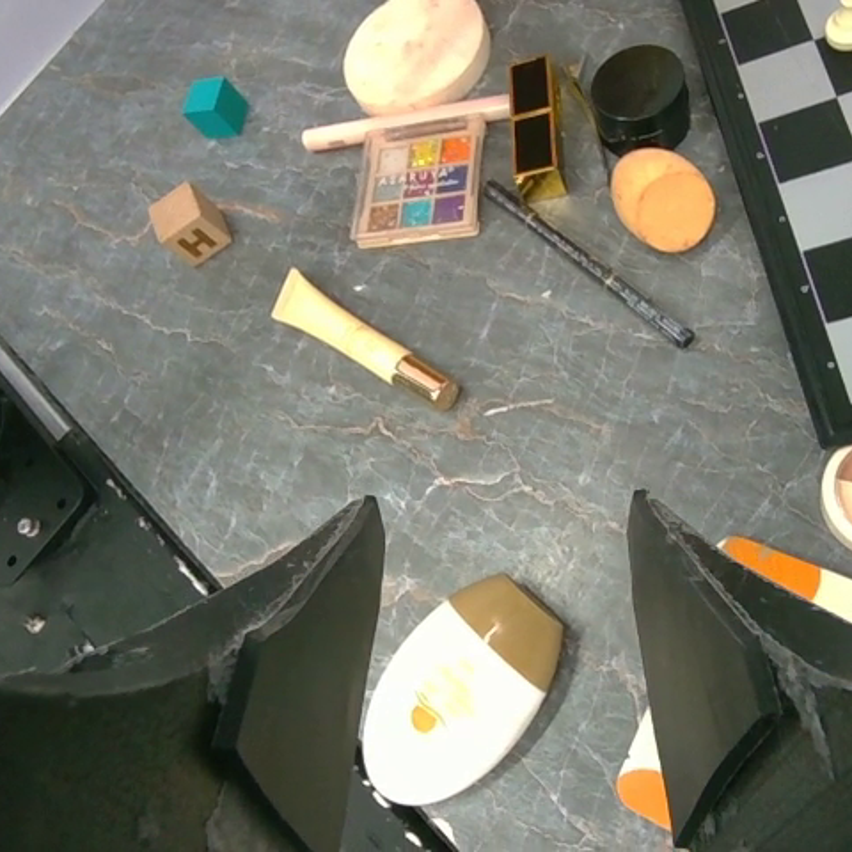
**Question:** From the wrist camera view, how far is the pencil at (x=497, y=194) from the fingertips? Tell me briefly.
**Answer:** Around 0.282 m to the pencil at (x=497, y=194).

**Question:** How far are the fingers' ends from the white pawn? Tell me briefly.
**Answer:** roughly 0.313 m

